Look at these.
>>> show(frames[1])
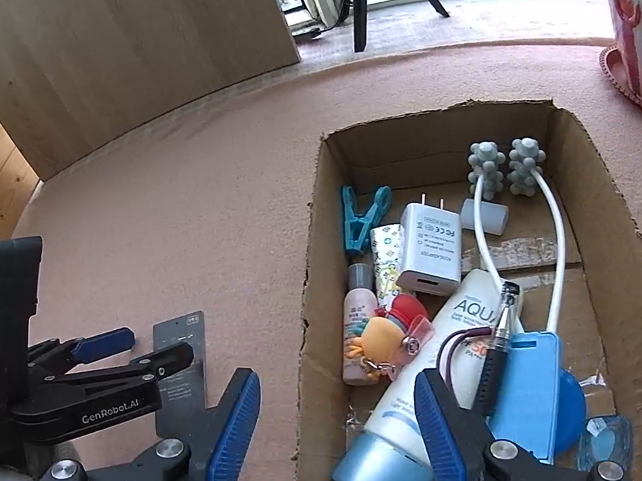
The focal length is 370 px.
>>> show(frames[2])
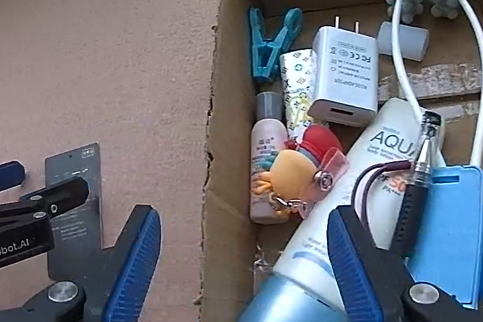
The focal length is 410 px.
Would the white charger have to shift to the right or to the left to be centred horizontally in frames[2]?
left

